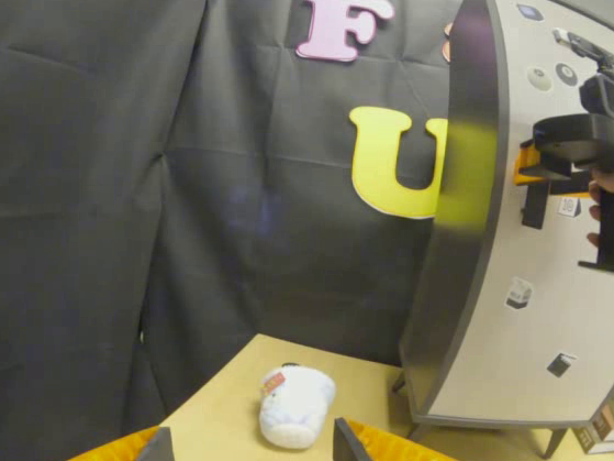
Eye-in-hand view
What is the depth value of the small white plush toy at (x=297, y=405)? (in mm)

521 millimetres.

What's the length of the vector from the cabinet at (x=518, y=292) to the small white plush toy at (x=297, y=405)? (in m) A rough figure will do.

0.41 metres.

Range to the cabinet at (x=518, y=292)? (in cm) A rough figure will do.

43 centimetres.

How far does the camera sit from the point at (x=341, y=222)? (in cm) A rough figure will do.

94 centimetres.

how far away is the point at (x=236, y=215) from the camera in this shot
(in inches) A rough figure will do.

38 inches.

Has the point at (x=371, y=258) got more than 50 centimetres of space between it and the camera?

Yes.

